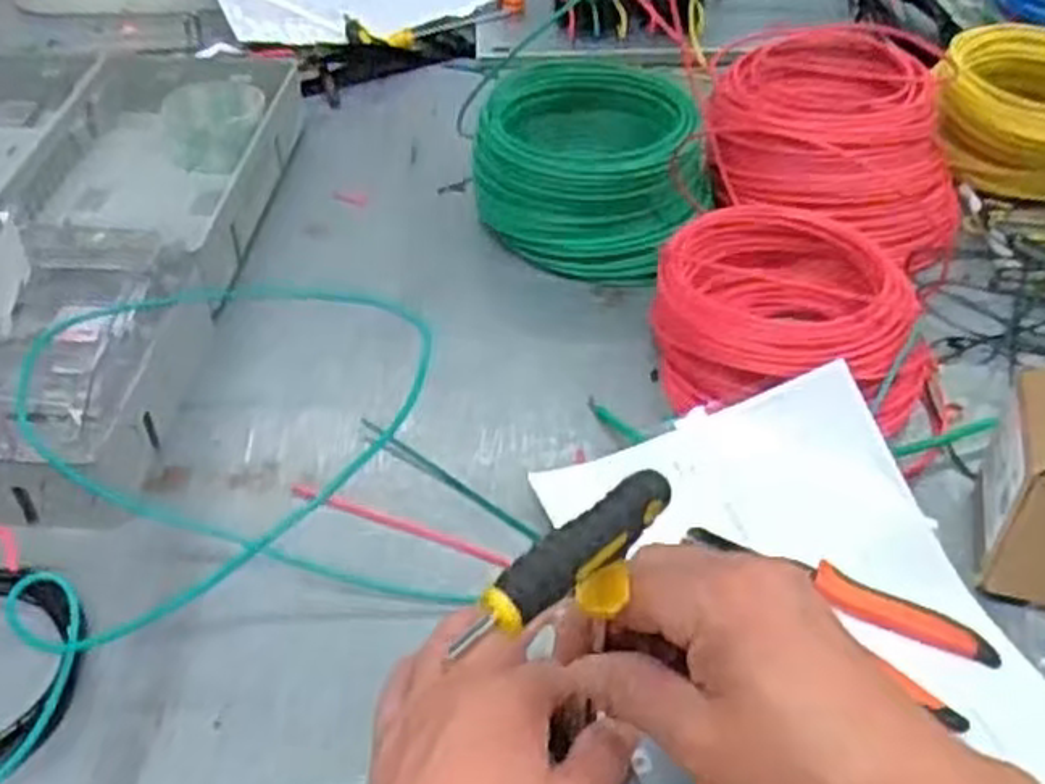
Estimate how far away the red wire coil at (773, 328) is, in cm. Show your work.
Opposite edges: (650, 313), (920, 313)
Real span ≈ 18.1 cm
Span in pixels = 920 − 650 = 270 px
Focal length ≈ 1100 px
Distance from the camera = focal length × real span / span in pixels = 1100 × 18.1 / 270 = 73.7 cm
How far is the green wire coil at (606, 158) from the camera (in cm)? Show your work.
Opposite edges: (472, 179), (709, 180)
Real span ≈ 18.3 cm
Span in pixels = √((709 − 472)² + (180 − 179)²) = 237 px
Distance from the camera = focal length × real span / span in pixels = 1100 × 18.3 / 237 = 84.9 cm
